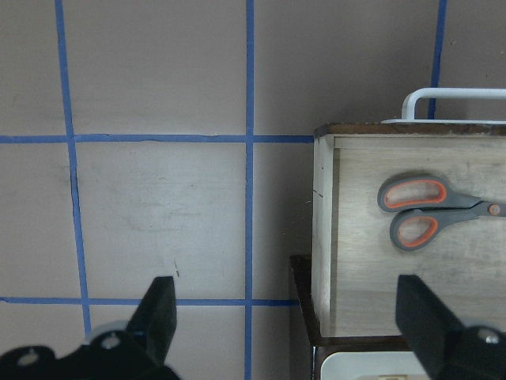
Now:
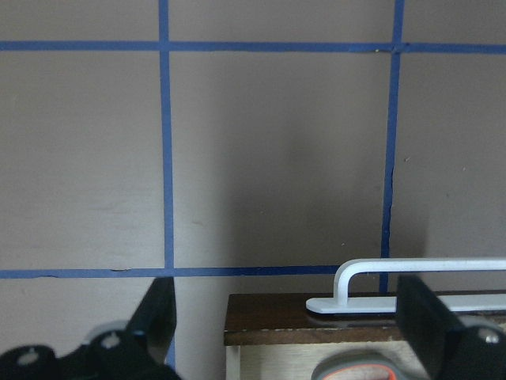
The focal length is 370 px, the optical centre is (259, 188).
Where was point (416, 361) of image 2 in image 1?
[461, 183]
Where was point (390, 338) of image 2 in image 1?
[450, 132]
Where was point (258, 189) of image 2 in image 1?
[325, 67]
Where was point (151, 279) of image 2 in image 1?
[234, 144]
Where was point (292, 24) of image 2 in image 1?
out of view
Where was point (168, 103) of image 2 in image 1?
out of view
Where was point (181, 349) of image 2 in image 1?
[257, 204]
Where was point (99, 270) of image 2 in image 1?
[192, 135]
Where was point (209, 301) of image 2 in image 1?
[282, 163]
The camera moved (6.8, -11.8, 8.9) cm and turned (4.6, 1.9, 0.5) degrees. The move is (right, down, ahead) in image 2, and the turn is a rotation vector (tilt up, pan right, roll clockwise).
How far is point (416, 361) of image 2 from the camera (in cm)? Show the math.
Same point in image 1: (461, 183)
Lens distortion: small
With the camera's turn undone = (461, 183) rotated by (-4.6, -1.9, -0.5) degrees = (446, 211)
Disparity in y = 211 - 361 = -150 px
Pixels from centre = 211 - 188 = 23 px
Depth = (focal length * move down - pixels from centre * move ahead) / disparity = (370 * (-11.8) - 23 * 8.9) / (-150) = (-4366 - 204.7) / (-150) = -4570.7 / (-150) = 30.5 cm
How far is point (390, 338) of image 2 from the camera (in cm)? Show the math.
Same point in image 1: (450, 132)
Lens distortion: small
With the camera's turn undone = (450, 132) rotated by (-4.6, -1.9, -0.5) degrees = (433, 161)
Disparity in y = 161 - 338 = -177 px
Pixels from centre = 161 - 188 = -27 px
Depth = (focal length * move down - pixels from centre * move ahead) / disparity = (370 * (-11.8) - (-27) * 8.9) / (-177) = (-4366 - (-240.3)) / (-177) = -4125.7 / (-177) = 23.3 cm
